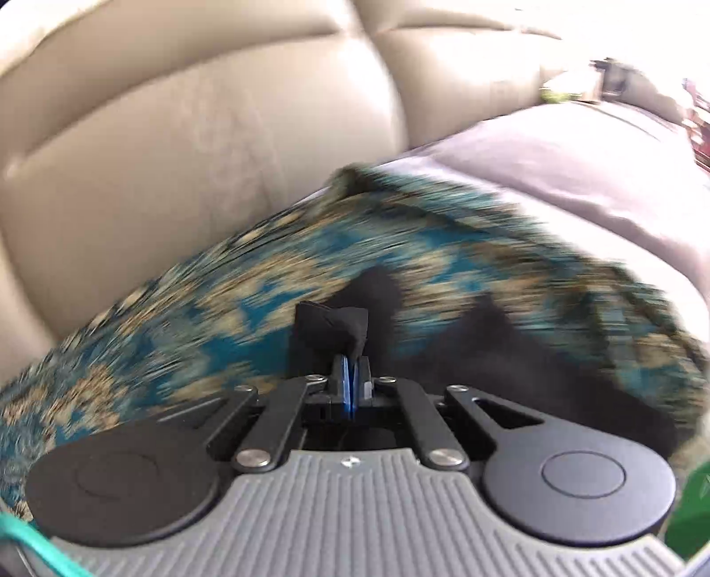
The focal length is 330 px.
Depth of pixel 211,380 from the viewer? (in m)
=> ~0.204 m
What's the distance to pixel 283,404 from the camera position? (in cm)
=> ~8.0 cm
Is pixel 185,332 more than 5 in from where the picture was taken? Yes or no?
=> yes
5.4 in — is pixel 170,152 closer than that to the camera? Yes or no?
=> no
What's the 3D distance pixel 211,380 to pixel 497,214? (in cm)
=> ~28.5 cm
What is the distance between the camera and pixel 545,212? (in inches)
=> ~13.1 in
